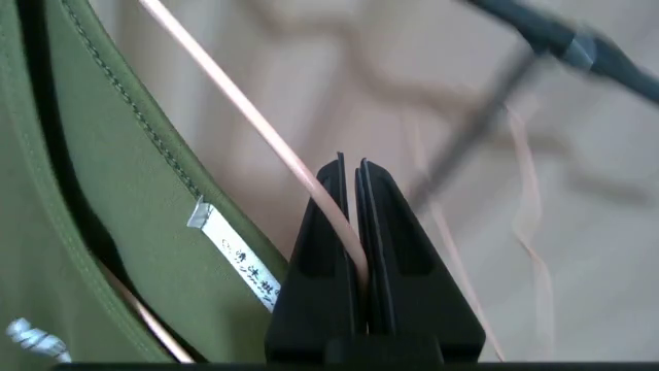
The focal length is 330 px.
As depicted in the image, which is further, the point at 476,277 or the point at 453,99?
the point at 476,277

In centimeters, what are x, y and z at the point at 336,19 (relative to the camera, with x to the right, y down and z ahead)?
(1.3, -23.6, 47.0)

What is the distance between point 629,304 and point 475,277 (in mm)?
299

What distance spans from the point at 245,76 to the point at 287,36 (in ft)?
0.328

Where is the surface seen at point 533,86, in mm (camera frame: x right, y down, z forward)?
(302, -146, 481)

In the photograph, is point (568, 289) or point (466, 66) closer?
point (466, 66)

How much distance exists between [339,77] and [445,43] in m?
0.159

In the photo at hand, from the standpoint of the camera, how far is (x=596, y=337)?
747 mm

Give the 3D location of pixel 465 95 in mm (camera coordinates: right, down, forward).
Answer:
(210, -137, 501)

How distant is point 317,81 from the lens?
20.89 inches

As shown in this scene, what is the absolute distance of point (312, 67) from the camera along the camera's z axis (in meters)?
0.518

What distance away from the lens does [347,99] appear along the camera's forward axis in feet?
1.768

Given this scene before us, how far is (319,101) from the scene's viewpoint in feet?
1.805

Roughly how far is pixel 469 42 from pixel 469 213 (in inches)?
12.80

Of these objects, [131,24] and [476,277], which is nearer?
[131,24]

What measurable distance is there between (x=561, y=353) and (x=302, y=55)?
0.924 meters

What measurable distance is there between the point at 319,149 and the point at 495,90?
29.8 cm

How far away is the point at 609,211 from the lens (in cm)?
60.1

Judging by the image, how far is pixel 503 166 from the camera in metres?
0.571

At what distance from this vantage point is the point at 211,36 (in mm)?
517

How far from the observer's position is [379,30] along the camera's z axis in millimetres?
467
